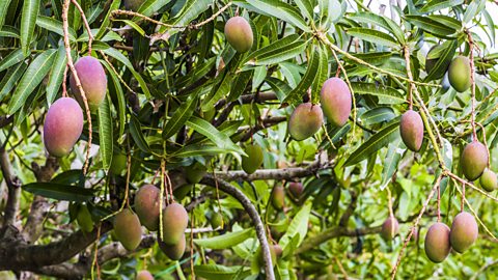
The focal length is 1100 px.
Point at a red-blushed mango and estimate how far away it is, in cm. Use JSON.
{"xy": [62, 127], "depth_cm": 187.7}
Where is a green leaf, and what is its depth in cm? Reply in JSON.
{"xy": [118, 96], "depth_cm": 224.5}
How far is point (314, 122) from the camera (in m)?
2.258
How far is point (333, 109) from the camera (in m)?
2.126
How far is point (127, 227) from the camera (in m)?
2.597
